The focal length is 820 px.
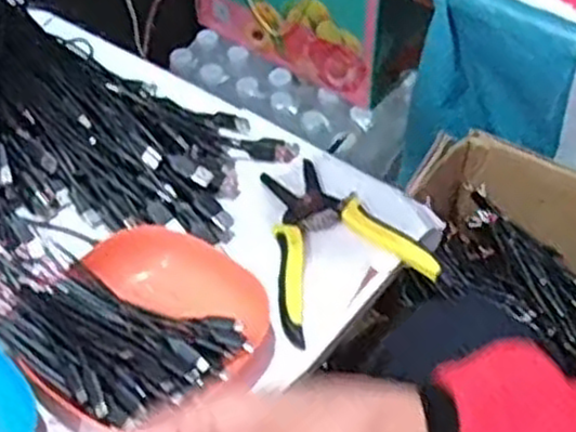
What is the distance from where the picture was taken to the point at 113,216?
0.605 m

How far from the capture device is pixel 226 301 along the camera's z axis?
1.792 ft

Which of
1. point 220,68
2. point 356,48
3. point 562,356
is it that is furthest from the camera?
point 220,68

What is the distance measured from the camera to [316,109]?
3.802 feet

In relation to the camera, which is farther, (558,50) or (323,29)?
(323,29)

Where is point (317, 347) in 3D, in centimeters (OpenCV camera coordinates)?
(1.9, 8.4, 53.0)

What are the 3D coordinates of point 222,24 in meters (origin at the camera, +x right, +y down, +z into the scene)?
(-0.095, -0.280, 1.207)

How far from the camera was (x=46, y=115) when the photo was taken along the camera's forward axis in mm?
626

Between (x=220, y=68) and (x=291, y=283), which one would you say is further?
(x=220, y=68)

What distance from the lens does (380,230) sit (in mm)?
594

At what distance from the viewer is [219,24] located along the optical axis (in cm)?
120.9

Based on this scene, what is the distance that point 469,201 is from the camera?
87.5cm

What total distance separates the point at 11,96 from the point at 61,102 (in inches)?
1.49

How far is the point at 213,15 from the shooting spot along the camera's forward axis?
1203 millimetres

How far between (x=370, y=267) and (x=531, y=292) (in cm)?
26.9

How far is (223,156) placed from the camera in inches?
25.55

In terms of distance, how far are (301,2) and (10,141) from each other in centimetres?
54.6

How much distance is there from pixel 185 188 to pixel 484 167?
37.2cm

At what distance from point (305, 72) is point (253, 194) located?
1.876 feet

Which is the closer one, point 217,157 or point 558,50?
point 217,157

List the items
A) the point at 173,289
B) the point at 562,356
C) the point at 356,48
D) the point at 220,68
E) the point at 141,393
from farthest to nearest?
the point at 220,68
the point at 356,48
the point at 562,356
the point at 173,289
the point at 141,393

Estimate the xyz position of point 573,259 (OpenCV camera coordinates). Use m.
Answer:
(0.302, 0.046, 0.860)

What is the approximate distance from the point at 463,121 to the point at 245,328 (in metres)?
0.447
